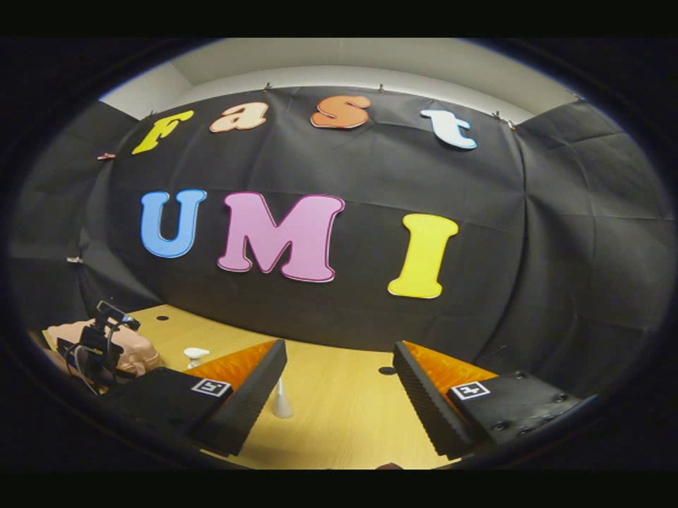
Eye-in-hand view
[INFO] camera depth of the tube seen at (280, 403): 302 millimetres
[INFO] point (313, 419) distance from lens: 320 millimetres
[INFO] sensor-to-point (390, 131) distance: 559 millimetres
[INFO] lens-to-point (199, 375) distance: 71 millimetres
[INFO] depth at point (171, 195): 618 millimetres
[INFO] point (254, 375) depth estimate: 85 millimetres
